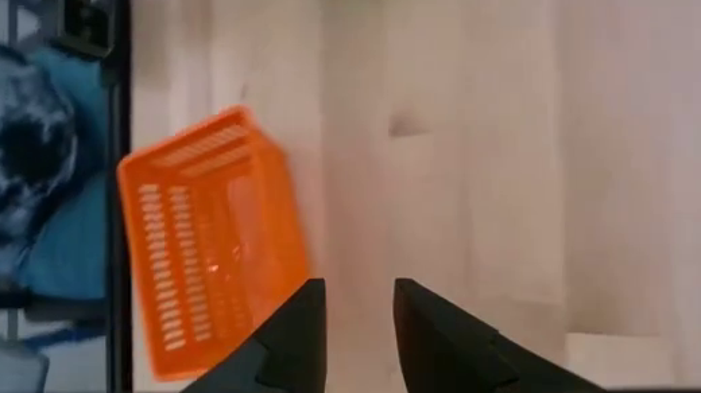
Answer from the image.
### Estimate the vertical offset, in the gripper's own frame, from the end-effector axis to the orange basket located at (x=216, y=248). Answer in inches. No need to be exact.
down by 3 in

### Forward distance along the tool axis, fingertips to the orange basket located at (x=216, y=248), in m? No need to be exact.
approx. 0.22 m

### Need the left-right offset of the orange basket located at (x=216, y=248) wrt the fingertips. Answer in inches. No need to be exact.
left by 4 in

